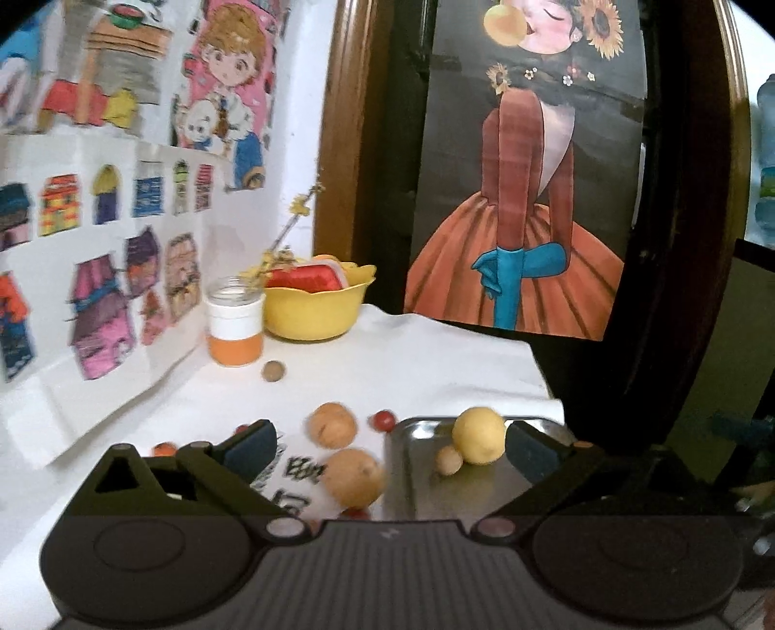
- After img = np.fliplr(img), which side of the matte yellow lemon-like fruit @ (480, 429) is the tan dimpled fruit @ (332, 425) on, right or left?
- Right.
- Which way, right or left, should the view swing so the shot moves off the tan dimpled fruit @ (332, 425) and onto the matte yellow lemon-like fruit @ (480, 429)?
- Right.
